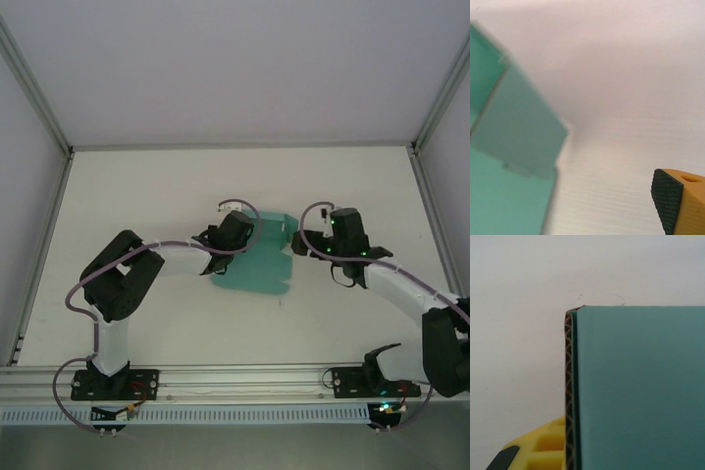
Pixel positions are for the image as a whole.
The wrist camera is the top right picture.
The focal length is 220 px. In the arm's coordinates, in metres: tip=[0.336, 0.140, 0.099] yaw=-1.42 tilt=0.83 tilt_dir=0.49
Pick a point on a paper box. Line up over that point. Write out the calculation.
Paper box: pixel (516, 128)
Spot straight below the gripper: (601, 177)
Offset right in the picture ≈ -0.030 m
Offset up in the picture ≈ 0.027 m
Picture right, in the arm's axes = (cos(yaw), sin(yaw)) = (cos(-1.42), sin(-1.42)) = (0.150, -0.989)
Picture up, in the arm's axes = (-sin(yaw), cos(yaw)) = (0.989, 0.150)
Move = offset right · picture right + offset up · picture up = -0.030 · (0.150, -0.989) + 0.027 · (0.989, 0.150) = (0.022, 0.034) m
New position = tip + move = (0.336, 0.140) + (0.022, 0.034) = (0.358, 0.174) m
Distance to move = √(0.022² + 0.034²) = 0.040 m
Lined up before the move (within 0.02 m)? 0.040 ≥ 0.02, so no
